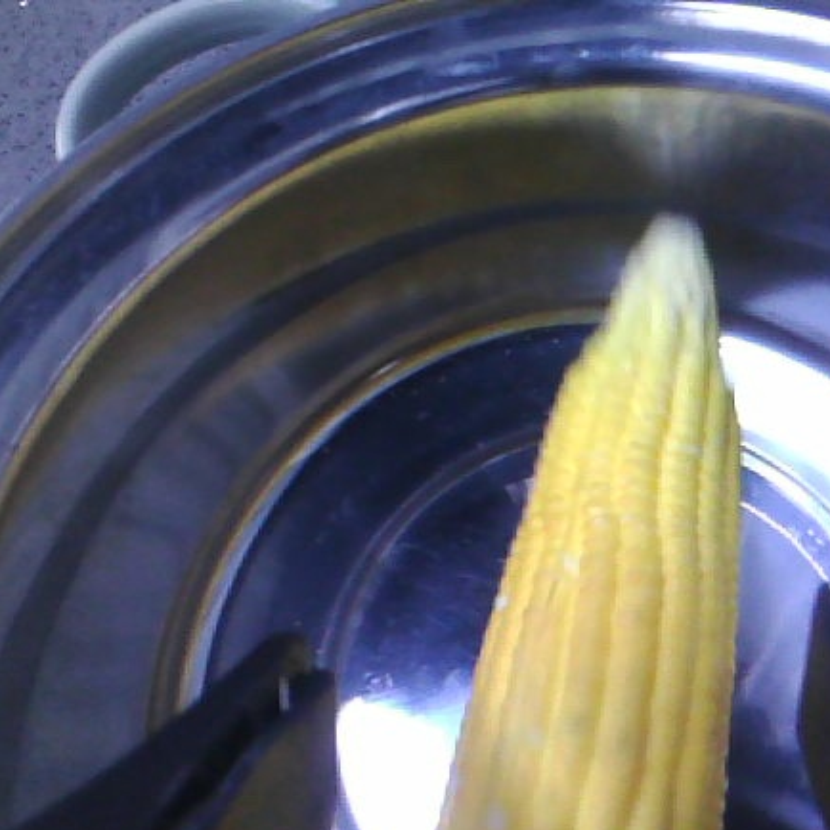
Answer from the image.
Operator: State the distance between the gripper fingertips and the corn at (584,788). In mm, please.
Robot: 17 mm
